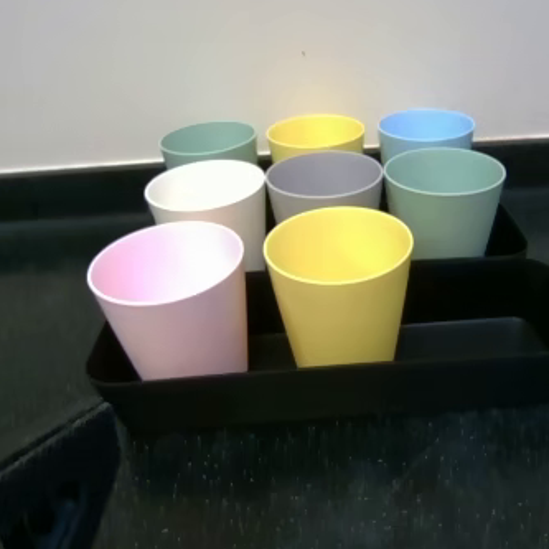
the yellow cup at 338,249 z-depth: 31.4 cm.
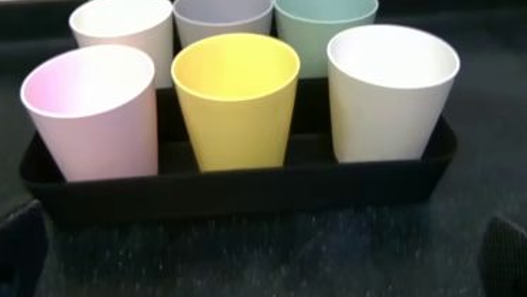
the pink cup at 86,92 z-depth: 30.5 cm.
